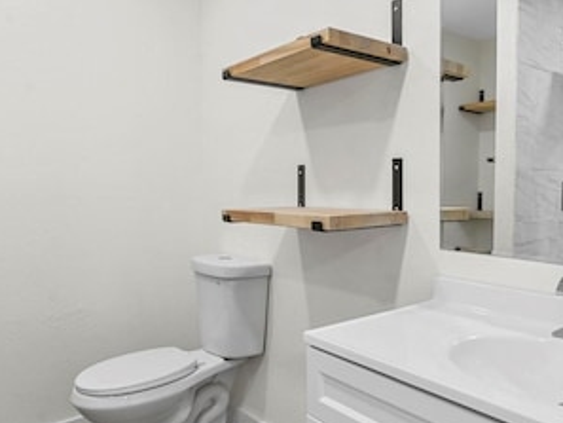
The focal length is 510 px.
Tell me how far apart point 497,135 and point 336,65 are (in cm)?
58

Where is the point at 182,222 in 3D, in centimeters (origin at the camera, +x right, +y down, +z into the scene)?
(-47, 5, 272)

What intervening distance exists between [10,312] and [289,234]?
3.89 feet

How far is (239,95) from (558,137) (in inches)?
61.0

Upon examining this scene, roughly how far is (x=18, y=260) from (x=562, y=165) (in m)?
2.13

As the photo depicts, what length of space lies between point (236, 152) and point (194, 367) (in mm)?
945

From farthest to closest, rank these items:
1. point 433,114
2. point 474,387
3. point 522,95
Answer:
point 433,114 > point 522,95 > point 474,387

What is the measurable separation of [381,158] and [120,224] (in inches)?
55.6

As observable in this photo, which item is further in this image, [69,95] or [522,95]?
[69,95]

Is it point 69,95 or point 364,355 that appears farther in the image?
point 69,95

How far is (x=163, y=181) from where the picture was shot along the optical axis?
8.73 feet

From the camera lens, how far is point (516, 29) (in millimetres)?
1223

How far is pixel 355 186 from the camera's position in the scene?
1758 mm

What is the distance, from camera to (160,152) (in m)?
2.65

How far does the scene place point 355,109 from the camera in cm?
175

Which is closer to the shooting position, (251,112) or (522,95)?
(522,95)

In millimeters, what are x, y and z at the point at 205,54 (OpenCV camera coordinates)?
(-364, -809, 2691)

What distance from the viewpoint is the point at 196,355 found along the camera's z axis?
2267mm

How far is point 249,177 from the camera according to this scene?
236 cm

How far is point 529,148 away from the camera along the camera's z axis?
1215mm

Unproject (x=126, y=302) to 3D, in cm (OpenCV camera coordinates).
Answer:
(-69, 42, 257)

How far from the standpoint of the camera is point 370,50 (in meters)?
1.44

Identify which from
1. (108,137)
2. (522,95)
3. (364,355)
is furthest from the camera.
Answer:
(108,137)
